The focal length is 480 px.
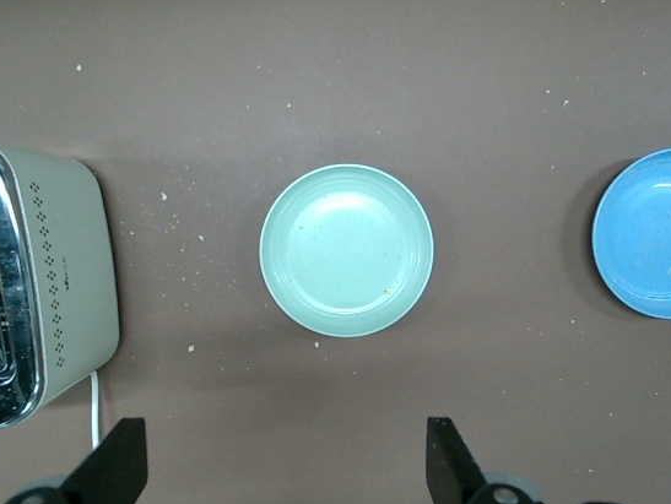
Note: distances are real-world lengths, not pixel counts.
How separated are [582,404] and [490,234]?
0.788 ft

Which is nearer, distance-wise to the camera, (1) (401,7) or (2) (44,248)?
(2) (44,248)

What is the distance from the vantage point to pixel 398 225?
55.5cm

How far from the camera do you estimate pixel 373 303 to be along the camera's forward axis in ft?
1.856

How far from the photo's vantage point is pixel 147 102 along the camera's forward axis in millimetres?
542

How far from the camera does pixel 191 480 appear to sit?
580mm

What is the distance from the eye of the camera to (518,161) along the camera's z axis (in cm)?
56.6

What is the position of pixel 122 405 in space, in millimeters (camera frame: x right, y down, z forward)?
(-260, 187, 569)

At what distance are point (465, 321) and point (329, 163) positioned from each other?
25.0cm

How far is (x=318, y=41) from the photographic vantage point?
1.789ft

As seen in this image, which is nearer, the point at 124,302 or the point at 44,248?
the point at 44,248

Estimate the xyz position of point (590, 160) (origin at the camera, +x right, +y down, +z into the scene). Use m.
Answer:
(0.301, -0.109, 0.569)

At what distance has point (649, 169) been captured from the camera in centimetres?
56.4

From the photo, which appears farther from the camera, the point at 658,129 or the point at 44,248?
the point at 658,129

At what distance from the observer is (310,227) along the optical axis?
0.557 m

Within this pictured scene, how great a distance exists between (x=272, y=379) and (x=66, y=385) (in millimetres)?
226

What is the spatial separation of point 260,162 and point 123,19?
22.8 cm

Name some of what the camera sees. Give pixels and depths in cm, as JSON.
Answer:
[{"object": "mint-green plate", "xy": [347, 252], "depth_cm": 56.1}, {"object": "toaster", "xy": [55, 281], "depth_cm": 41.4}]
